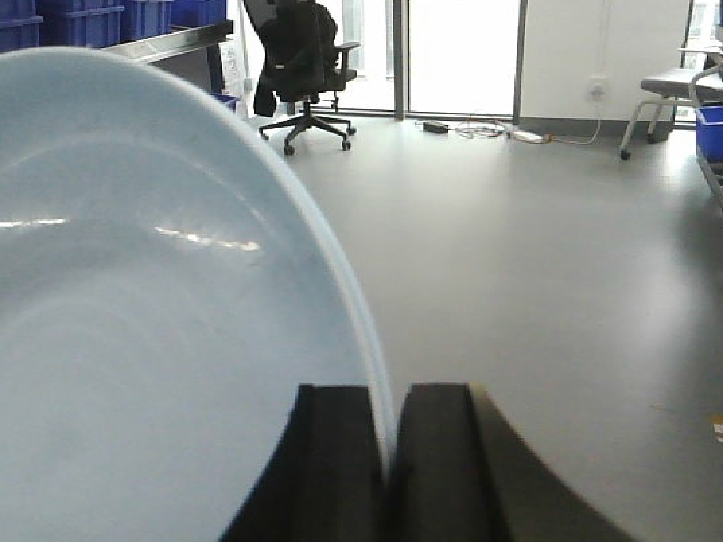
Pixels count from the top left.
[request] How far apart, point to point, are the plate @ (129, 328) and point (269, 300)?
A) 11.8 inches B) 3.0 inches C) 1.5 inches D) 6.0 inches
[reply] C
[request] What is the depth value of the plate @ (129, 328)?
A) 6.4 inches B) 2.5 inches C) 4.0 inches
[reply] A
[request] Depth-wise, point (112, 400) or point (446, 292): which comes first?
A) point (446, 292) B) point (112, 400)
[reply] B
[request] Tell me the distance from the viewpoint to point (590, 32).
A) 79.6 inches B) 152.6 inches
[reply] B
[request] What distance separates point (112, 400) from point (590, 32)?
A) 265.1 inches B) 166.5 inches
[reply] B
